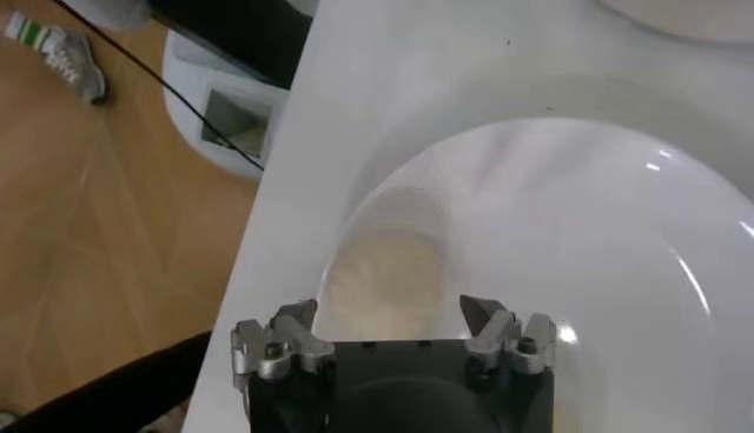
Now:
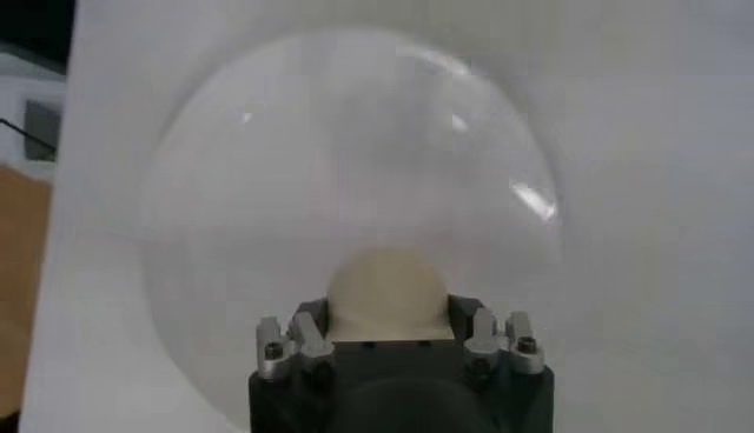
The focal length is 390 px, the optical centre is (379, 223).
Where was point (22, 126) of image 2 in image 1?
[203, 112]
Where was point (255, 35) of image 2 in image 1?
[468, 100]
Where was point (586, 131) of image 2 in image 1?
out of view
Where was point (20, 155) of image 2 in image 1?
[198, 136]
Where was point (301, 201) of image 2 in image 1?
[482, 290]
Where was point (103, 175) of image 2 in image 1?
[291, 217]
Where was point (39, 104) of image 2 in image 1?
[221, 94]
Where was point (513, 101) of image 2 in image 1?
out of view
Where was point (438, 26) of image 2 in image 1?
[692, 119]
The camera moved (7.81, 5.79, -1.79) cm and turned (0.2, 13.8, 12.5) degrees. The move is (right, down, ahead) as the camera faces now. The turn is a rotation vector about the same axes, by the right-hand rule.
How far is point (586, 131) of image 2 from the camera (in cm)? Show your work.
In image 1: out of view, so can't triangulate
Estimated depth ≈ 33.2 cm
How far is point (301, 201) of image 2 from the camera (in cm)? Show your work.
In image 1: (482, 290)
Lens distortion: small
With the camera's turn undone = (482, 290) rotated by (-0.2, -13.8, -12.5) degrees = (398, 276)
Disparity in x = 398 − 301 = 97 px
Pixels from centre = 398 − 379 = 19 px
Depth = (focal length × move right − pixels from centre × move ahead) / disparity = (390 × 7.81 − 19 × (-1.79)) / 97 = (3045.9 − (-34.01)) / 97 = 3079.91 / 97 = 31.8 cm
